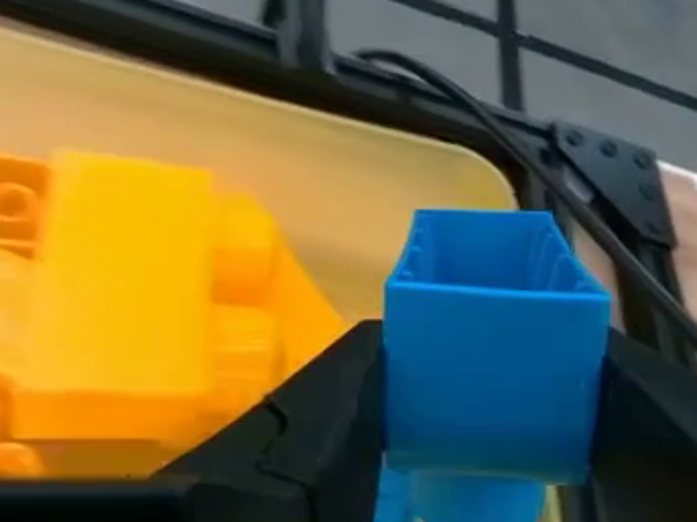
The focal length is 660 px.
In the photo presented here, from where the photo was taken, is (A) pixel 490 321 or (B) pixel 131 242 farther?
(B) pixel 131 242

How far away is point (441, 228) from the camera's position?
0.447ft

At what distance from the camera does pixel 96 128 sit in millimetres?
195

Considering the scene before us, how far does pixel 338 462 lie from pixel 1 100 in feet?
0.542

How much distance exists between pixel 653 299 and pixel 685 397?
0.212 meters

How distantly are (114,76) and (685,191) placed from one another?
11.99 inches

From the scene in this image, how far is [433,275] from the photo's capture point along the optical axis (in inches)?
5.32

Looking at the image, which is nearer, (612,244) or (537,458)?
(537,458)

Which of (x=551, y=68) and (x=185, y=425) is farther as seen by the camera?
(x=551, y=68)

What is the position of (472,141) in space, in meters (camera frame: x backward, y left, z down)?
(-0.293, -0.056, -0.054)

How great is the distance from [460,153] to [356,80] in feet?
0.279

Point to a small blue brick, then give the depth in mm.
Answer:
(494, 348), 90 mm

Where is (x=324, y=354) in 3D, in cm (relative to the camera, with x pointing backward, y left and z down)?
(-9.2, 0.3, 1.3)

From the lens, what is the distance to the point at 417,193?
8.56 inches

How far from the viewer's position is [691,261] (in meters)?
0.326

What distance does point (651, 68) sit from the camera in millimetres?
2127

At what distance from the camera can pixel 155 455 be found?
0.548 feet

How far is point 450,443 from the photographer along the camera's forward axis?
0.095m
